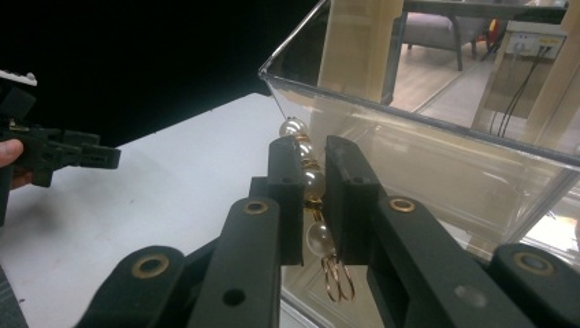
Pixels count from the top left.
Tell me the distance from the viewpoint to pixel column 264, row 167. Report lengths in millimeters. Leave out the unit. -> 438
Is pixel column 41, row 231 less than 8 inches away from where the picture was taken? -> No
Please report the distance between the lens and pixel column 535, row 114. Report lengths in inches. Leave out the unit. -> 7.8
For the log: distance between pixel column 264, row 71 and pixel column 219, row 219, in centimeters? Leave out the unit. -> 24.4
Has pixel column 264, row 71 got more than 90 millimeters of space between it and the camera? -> Yes
